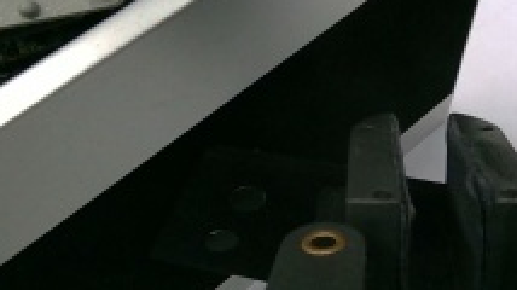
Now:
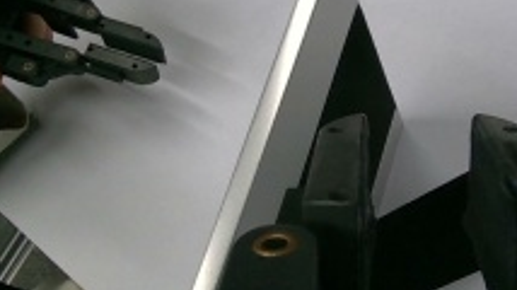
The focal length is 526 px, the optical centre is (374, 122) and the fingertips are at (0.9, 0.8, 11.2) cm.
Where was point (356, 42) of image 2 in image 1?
out of view
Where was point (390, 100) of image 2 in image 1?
[442, 90]
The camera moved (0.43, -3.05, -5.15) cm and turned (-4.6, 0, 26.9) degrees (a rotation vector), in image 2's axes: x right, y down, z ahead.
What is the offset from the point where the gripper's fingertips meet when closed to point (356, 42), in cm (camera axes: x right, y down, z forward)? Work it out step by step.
Same point in image 1: out of view, so can't triangulate
Depth by eye ~ 18.9 cm
Right of the camera = (x - centre x) * depth / focal length = (356 - 374) * 18.9 / 526 = -0.6 cm
Down from the camera = (y - centre y) * depth / focal length = (42 - 122) * 18.9 / 526 = -2.9 cm
Offset = (right, down, depth) - fingertips = (-0.6, -2.9, 18.9) - (0.9, 0.8, 11.2) = (-1.5, -3.7, 7.7) cm
Between the fingers? no
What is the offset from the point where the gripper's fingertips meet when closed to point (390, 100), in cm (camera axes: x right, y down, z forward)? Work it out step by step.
Same point in image 1: (442, 90)
Lens distortion: small
Without the rotation = (442, 90) rotated by (4.6, 0, -26.9) degrees = (411, 21)
Parallax in y = 21 - 100 = -79 px
Pixels from centre = 21 - 122 = -101 px
Depth = (focal length * move down - pixels from centre * move ahead) / parallax = (526 * (-3.05) - (-101) * (-5.15)) / (-79) = (-1604.3 - 520.15) / (-79) = -2124.45 / (-79) = 26.9 cm
Right of the camera = (x - centre x) * depth / focal length = (390 - 374) * 26.9 / 526 = 0.8 cm
Down from the camera = (y - centre y) * depth / focal length = (100 - 122) * 26.9 / 526 = -1.1 cm
Offset = (right, down, depth) - fingertips = (0.8, -1.1, 26.9) - (0.9, 0.8, 11.2) = (-0.1, -1.9, 15.7) cm
Between the fingers? no
